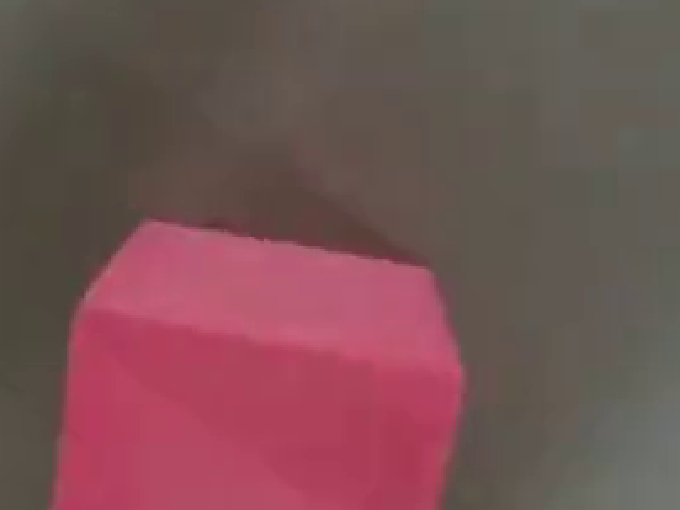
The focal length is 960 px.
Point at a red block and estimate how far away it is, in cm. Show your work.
Pixel: (267, 390)
Opposite edges: (64, 422), (440, 492)
Apparent size = √((440 - 64)² + (492 - 422)²) = 382 px
Real size ≈ 5.4 cm
Depth = focal length × real size / apparent size = 960 × 5.4 / 382 = 13.6 cm
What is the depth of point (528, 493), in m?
0.20
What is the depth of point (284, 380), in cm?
13.2
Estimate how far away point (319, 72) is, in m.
0.19
